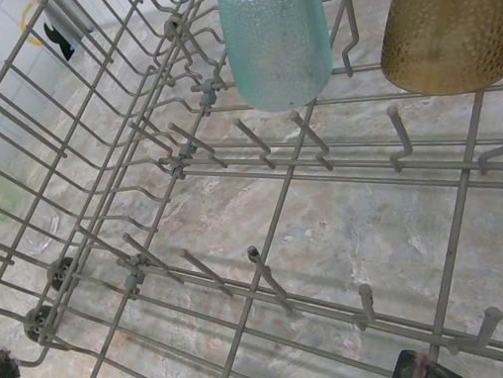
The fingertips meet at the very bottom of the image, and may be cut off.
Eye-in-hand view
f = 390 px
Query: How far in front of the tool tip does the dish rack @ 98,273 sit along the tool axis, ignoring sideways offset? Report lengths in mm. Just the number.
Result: 269
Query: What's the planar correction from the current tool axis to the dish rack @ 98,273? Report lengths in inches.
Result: left 4.2, down 5.5
